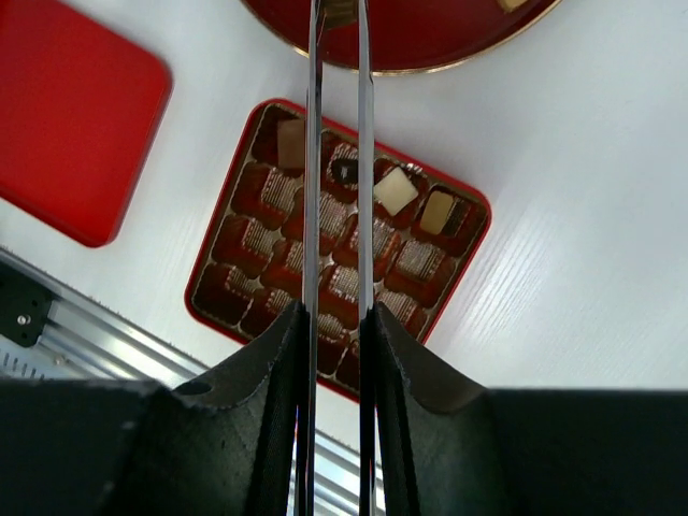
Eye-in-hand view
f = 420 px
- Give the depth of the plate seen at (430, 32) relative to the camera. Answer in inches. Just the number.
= 12.1
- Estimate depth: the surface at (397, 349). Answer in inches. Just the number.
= 3.8
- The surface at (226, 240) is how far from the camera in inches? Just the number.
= 13.1
